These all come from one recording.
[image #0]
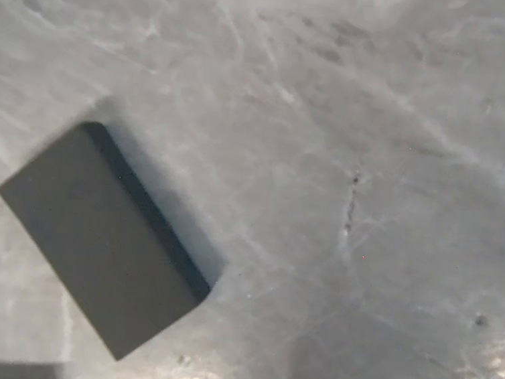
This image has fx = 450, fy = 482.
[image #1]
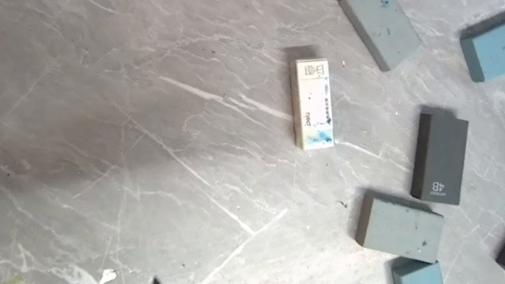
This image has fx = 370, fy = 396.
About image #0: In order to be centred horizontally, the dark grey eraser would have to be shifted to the right.
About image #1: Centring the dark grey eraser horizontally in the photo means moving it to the left.
